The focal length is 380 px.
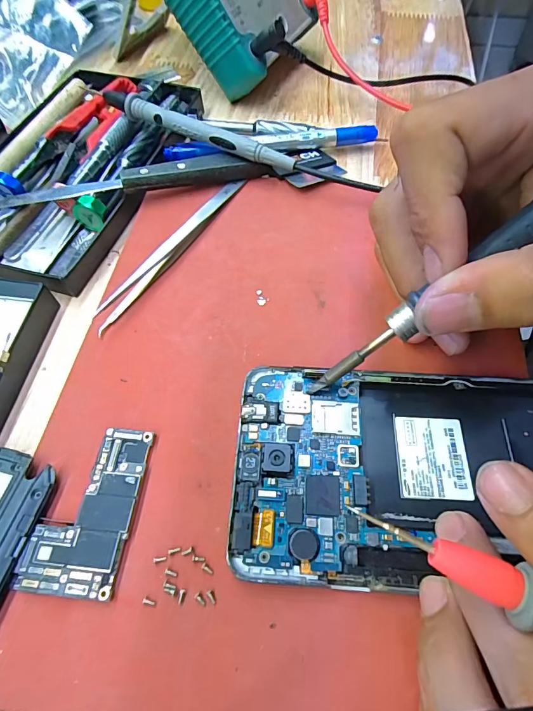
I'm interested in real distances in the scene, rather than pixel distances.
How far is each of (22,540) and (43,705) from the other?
47 mm

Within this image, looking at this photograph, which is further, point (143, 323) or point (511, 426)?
point (143, 323)

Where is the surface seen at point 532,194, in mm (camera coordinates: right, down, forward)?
(87, -52, 124)

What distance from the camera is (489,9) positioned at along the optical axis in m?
1.68

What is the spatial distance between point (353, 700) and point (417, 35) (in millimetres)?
441

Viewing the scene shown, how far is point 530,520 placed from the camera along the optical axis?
88mm

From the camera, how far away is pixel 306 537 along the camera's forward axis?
4.99 inches

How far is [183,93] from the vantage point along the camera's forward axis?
0.27 metres

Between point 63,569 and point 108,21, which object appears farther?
point 108,21

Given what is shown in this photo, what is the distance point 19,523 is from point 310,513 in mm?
99

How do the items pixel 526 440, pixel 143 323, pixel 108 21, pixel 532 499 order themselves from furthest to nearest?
pixel 108 21
pixel 143 323
pixel 526 440
pixel 532 499

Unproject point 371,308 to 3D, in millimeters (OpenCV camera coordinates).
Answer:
(49, -22, 179)

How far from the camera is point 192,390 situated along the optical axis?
0.16 m

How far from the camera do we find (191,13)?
0.766 feet

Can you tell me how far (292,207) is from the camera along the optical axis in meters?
0.21

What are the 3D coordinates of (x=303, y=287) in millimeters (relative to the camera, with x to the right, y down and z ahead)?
(18, -33, 186)

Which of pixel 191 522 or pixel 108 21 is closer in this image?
pixel 191 522

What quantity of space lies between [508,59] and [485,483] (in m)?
2.41

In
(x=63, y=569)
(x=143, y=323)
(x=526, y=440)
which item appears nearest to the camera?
(x=63, y=569)

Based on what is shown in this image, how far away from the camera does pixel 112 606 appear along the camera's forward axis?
4.87 inches

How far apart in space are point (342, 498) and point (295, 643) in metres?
0.05

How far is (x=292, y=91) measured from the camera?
282 mm

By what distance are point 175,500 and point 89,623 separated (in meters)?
0.04
